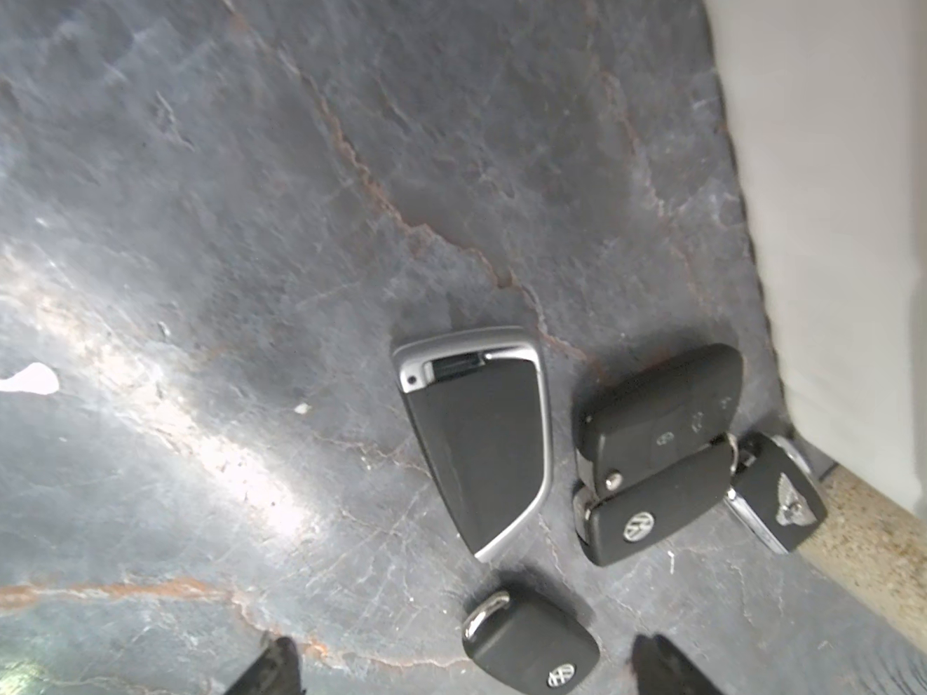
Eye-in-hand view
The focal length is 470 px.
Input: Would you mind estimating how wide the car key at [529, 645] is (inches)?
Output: 1.4
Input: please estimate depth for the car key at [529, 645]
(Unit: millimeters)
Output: 178
